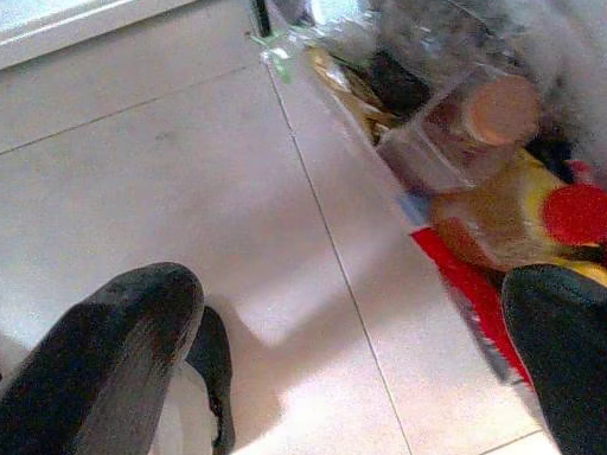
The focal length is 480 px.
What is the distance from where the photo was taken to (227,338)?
2.038 feet

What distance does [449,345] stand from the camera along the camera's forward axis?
23.98 inches

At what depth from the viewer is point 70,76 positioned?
627mm

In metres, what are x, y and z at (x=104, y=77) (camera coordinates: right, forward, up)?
(-0.255, 0.630, 0.193)

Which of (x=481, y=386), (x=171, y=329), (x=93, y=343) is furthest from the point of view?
(x=481, y=386)

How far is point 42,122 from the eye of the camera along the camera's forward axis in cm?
63.1

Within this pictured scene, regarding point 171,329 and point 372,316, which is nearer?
point 171,329

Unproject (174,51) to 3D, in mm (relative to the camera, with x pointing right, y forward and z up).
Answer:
(-167, 632, 229)

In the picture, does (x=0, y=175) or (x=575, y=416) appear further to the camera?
(x=0, y=175)

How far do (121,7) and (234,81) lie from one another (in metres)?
0.162

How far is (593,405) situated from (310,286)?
1.849ft

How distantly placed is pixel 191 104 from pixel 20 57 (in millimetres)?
214

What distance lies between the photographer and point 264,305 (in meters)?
0.635

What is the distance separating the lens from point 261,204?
644 millimetres

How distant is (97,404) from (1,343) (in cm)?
70.3

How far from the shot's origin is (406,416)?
0.610 metres

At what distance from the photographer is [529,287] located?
0.088 m

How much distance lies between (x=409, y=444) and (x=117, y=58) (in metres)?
0.623

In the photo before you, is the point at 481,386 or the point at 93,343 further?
the point at 481,386

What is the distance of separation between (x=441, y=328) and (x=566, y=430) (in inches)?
21.91

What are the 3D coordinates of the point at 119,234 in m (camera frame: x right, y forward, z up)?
(-0.243, 0.646, -0.009)

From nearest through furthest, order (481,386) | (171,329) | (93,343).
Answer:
1. (93,343)
2. (171,329)
3. (481,386)

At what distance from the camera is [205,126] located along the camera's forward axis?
643 millimetres
